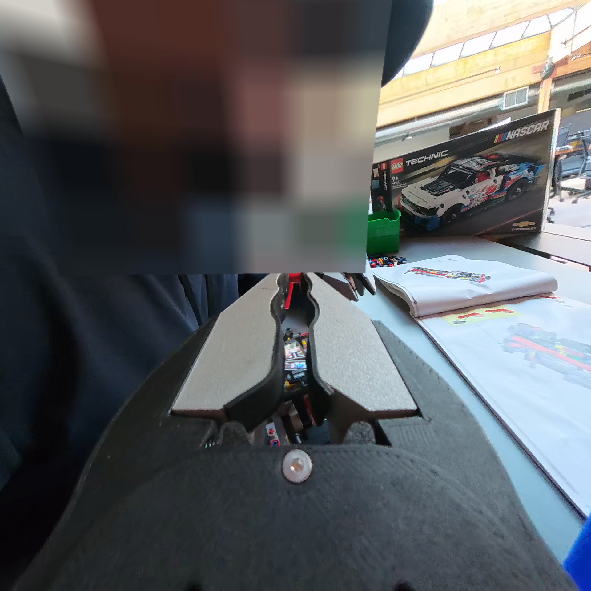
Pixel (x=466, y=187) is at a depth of 688 mm.
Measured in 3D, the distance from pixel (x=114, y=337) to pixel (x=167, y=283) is 76 mm.
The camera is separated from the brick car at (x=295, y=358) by 218 mm.
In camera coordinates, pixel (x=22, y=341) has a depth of 155 mm.
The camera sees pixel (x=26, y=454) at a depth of 158 mm.
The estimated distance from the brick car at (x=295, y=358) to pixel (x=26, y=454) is 187 mm.
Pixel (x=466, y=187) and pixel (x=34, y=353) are 898 mm apart.
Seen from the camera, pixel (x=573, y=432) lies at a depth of 178 mm.
